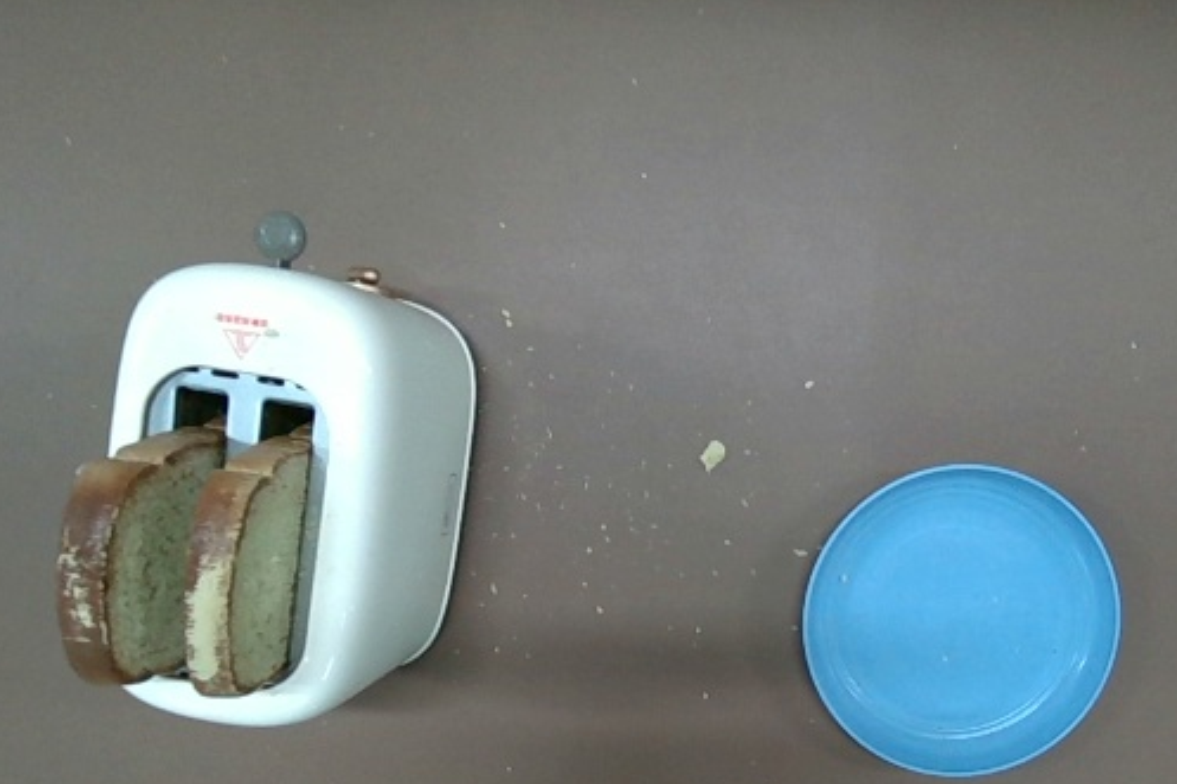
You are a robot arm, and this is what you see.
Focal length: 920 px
Which way, left or right, should the blue plate near column 960, row 633 be dragged across the image to reach the slice near column 124, row 545?
Answer: left
From what you can see, is the blue plate near column 960, row 633 too wide to fit between fingers opened to 10 centimeters? Yes or no?
Answer: yes
does moving the slice near column 124, row 545 to the blue plate near column 960, row 633 mean bringing it closer to the camera or farther from the camera?
Answer: farther
